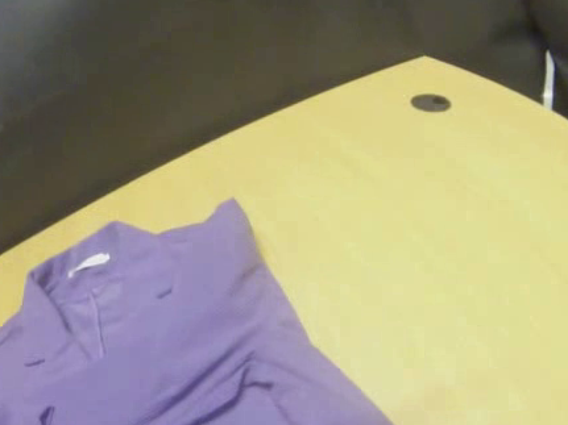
Depth estimate for the spot at x=29, y=265, please. Report lengths in metres.
Answer:
0.524 m.
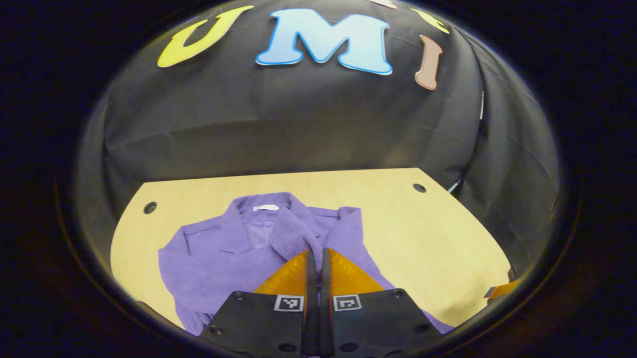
Depth estimate for the spot at x=219, y=144, please. Report lengths in metres.
Answer:
0.403 m.
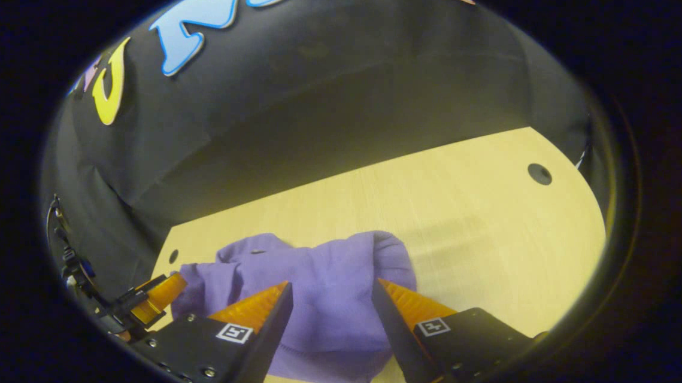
Depth estimate for the spot at x=188, y=123, please. Report lengths in metres.
Answer:
0.274 m.
